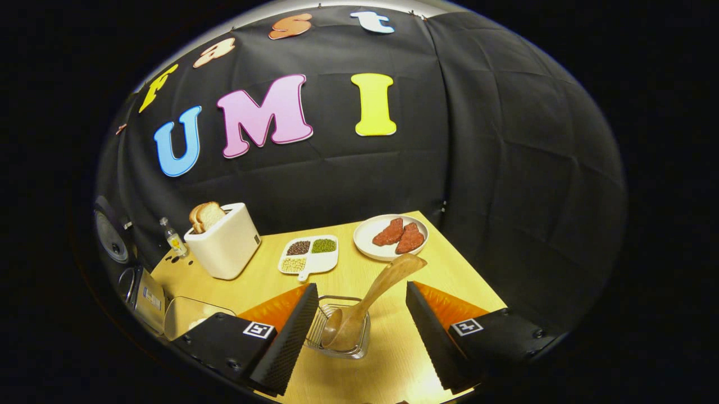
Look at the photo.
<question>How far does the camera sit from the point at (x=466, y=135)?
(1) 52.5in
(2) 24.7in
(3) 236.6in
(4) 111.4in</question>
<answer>(2) 24.7in</answer>
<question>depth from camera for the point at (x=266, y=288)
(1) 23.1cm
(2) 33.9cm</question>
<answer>(2) 33.9cm</answer>
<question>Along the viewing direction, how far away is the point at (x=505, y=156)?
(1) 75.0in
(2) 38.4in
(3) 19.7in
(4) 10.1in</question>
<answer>(3) 19.7in</answer>
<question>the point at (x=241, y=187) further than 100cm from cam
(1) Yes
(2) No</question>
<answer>(2) No</answer>
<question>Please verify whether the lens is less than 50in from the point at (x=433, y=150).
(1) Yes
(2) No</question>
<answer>(1) Yes</answer>
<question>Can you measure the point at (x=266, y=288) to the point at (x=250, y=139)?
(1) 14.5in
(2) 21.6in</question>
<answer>(2) 21.6in</answer>
